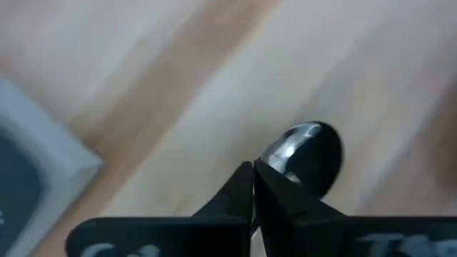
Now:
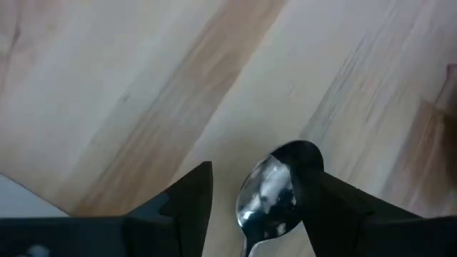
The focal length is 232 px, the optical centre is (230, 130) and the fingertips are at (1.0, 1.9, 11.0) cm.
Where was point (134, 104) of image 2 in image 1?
[151, 44]
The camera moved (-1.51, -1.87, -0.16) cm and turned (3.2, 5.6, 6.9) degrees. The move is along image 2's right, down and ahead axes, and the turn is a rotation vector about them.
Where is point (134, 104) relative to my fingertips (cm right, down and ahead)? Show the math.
Same point in image 1: (151, 44)
Lens distortion: small
Corrected for the turn = (151, 44) rotated by (-3.2, -5.6, -6.9) degrees = (117, 67)
Parallax in y = 67 - 104 = -37 px
Pixels from centre = 67 - 130 = -63 px
Depth = (focal length * move down - pixels from centre * move ahead) / parallax = (232 * (-1.87) - (-63) * (-0.16)) / (-37) = (-433.84 - 10.08) / (-37) = -443.92 / (-37) = 12.0 cm
Right of the camera = (x - centre x) * depth / focal length = (134 - 230) * 12.0 / 232 = -5.0 cm
Down from the camera = (y - centre y) * depth / focal length = (104 - 130) * 12.0 / 232 = -1.3 cm
From the fingertips = (right, down, depth) - fingertips = (-5.0, -1.3, 12.0) - (1.0, 1.9, 11.0) = (-6.0, -3.2, 1.0) cm
Between the fingers? no
